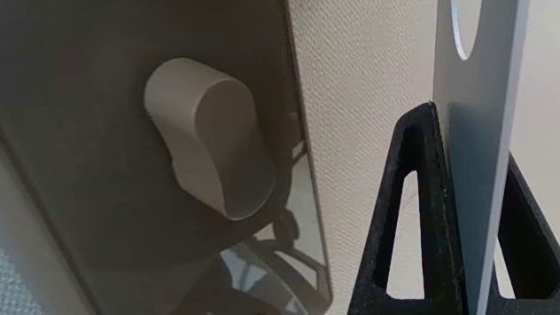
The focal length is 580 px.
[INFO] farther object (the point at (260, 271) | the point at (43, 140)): the point at (260, 271)
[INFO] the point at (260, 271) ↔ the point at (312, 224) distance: 30 mm
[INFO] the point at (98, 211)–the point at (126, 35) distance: 48 mm
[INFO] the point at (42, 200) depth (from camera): 153 mm
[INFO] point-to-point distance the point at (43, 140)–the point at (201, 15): 50 mm
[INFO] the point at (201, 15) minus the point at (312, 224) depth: -81 mm
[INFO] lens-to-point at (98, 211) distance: 164 mm
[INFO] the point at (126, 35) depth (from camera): 149 mm
